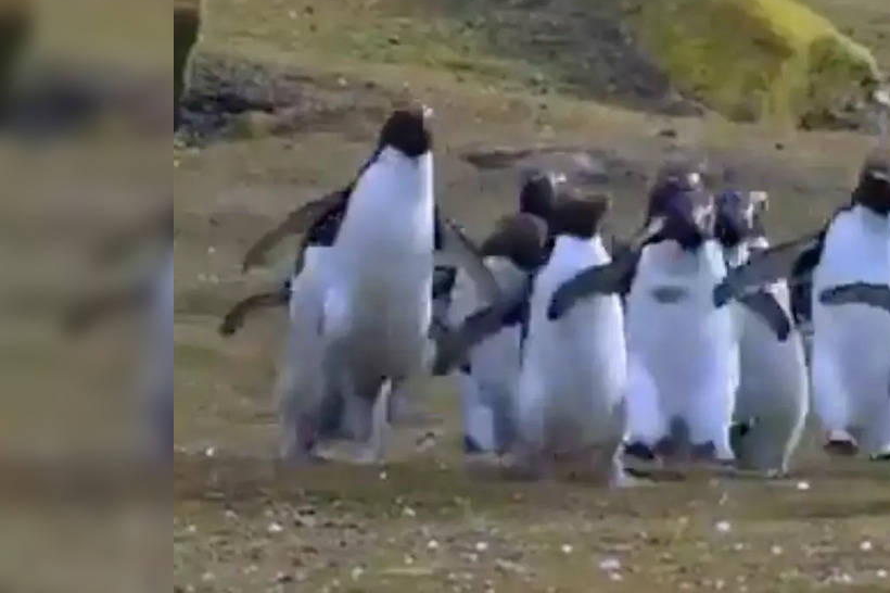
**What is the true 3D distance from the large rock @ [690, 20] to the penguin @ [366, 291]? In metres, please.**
0.67

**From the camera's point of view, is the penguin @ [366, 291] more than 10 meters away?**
no

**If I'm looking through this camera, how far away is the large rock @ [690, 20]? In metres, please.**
4.57

